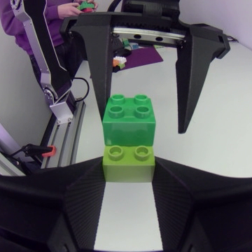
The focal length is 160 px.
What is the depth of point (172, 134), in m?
0.376
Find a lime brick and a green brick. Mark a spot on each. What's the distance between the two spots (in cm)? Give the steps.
Lime brick: pixel (128, 160), depth: about 9.7 cm
Green brick: pixel (131, 117), depth: about 10.5 cm
Offset across the image: about 2.7 cm
Depth offset = 10.5 - 9.7 = 0.8 cm
Distance = sqrt(offset across the image^2 + depth offset^2) = sqrt(2.7^2 + 0.8^2) = 2.8 cm
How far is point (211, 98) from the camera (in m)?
0.436
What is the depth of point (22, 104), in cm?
128.0
